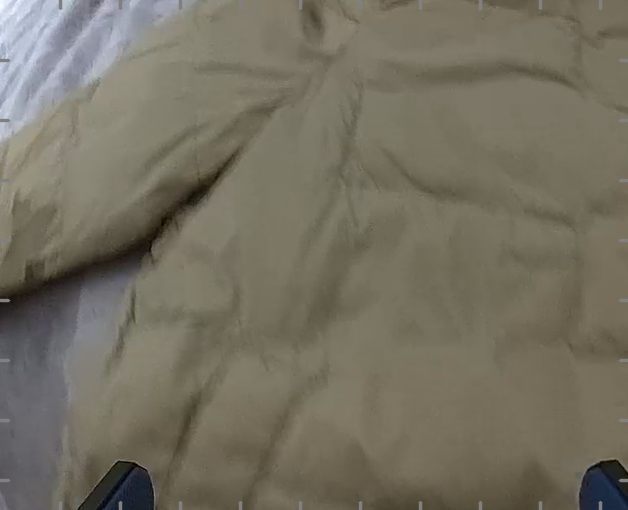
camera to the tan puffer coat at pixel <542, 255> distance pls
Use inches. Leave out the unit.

6.8

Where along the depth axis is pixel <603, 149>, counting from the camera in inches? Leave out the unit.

7.1

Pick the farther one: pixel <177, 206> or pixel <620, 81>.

pixel <177, 206>

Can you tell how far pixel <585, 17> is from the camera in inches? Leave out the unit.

8.5

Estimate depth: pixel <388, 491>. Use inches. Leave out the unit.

5.8

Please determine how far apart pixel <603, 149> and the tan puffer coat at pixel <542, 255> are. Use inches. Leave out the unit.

2.2

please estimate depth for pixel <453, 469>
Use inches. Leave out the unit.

5.5

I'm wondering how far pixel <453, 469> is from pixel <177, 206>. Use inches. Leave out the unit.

6.9

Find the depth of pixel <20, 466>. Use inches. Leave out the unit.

10.2

